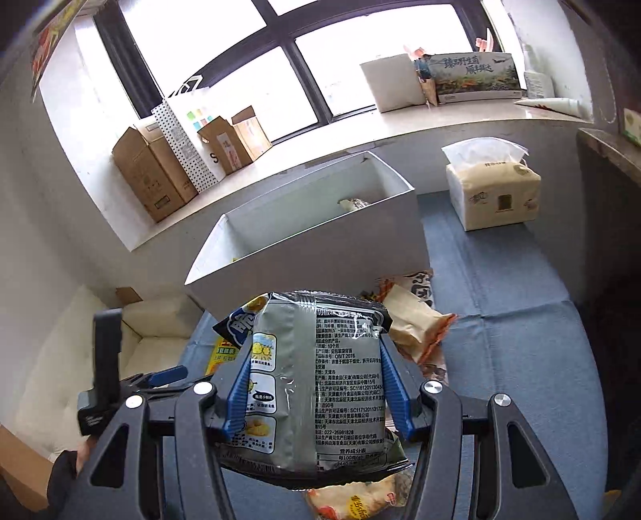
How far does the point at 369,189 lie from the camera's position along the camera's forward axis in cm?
41.4

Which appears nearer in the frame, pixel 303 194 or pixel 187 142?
pixel 303 194

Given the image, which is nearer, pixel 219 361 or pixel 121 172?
pixel 219 361

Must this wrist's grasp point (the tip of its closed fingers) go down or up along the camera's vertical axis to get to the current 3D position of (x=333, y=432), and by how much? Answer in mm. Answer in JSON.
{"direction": "down", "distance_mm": 22}

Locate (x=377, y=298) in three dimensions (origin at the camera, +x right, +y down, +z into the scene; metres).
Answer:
(0.064, 0.022, 0.250)

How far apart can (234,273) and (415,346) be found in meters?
0.205

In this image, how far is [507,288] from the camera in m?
0.225

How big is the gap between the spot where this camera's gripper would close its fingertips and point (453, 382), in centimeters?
15.5

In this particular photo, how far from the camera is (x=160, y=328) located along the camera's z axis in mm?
927

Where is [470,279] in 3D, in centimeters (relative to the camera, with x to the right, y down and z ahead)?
(19.0, 0.3, 26.0)

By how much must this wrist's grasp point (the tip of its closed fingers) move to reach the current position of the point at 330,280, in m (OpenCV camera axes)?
(0.016, -0.033, 0.157)

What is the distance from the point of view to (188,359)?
368 mm

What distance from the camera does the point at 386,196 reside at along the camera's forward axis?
382 millimetres

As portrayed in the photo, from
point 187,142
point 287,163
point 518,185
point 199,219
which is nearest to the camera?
point 518,185

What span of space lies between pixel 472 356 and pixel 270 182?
47.0cm

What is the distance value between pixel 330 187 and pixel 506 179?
0.292 metres

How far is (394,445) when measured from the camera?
8.2 centimetres

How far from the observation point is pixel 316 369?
0.092m

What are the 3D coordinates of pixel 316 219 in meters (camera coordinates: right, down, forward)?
(0.001, -0.107, 0.451)

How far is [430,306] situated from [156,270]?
919 mm

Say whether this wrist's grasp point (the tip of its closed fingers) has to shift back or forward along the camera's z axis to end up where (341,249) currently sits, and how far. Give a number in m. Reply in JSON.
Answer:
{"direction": "forward", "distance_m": 0.132}

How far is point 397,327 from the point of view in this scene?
214 millimetres

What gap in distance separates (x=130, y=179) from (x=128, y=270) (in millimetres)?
389

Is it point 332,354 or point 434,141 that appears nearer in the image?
point 332,354

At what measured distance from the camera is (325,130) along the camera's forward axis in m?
0.703

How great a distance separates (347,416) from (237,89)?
46.10 inches

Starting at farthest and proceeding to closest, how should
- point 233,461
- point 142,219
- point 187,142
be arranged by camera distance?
point 142,219, point 187,142, point 233,461
